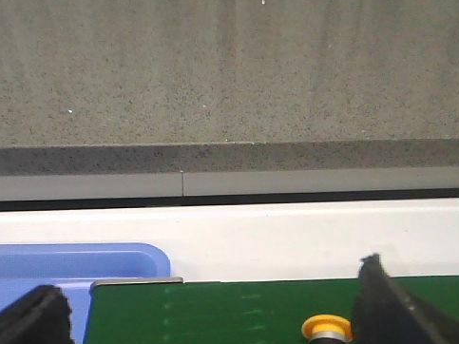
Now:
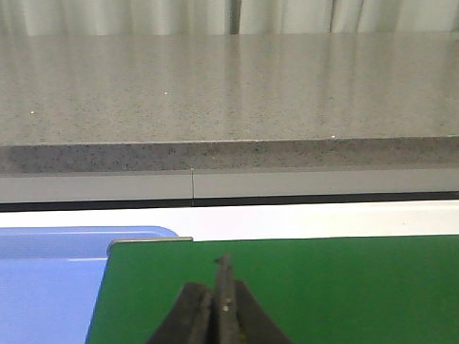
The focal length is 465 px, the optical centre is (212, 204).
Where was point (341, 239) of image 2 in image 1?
[342, 280]
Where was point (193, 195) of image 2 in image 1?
[183, 193]
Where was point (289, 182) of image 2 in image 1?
[286, 182]
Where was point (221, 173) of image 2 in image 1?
[213, 174]
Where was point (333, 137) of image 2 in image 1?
[337, 138]
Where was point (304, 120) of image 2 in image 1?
[305, 111]
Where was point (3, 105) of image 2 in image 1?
out of view
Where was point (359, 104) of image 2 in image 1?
[367, 86]
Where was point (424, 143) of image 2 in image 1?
[435, 145]
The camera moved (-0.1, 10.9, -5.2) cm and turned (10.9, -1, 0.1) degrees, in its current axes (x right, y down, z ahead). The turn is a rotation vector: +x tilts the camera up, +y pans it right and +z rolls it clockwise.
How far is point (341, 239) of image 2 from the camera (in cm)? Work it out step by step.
Same point in image 1: (342, 280)
Lens distortion: small
Corrected for the turn = (342, 280) rotated by (-10.9, 1, -0.1) degrees = (358, 375)
Shift in y = 375 - 239 = 136 px
Pixels from centre = 375 - 204 = 171 px
Depth = (focal length × move down - pixels from centre × move ahead) / shift = (465 × 10.9 - 171 × (-5.2)) / 136 = (5068.5 - (-889.2)) / 136 = 5957.7 / 136 = 43.8 cm
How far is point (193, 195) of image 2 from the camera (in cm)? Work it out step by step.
Same point in image 1: (183, 193)
Lens distortion: small
Corrected for the turn = (183, 193) rotated by (-10.9, 1, -0.1) degrees = (191, 282)
Shift in y = 282 - 195 = 87 px
Pixels from centre = 282 - 204 = 78 px
Depth = (focal length × move down - pixels from centre × move ahead) / shift = (465 × 10.9 - 78 × (-5.2)) / 87 = (5068.5 - (-405.6)) / 87 = 5474.1 / 87 = 62.9 cm
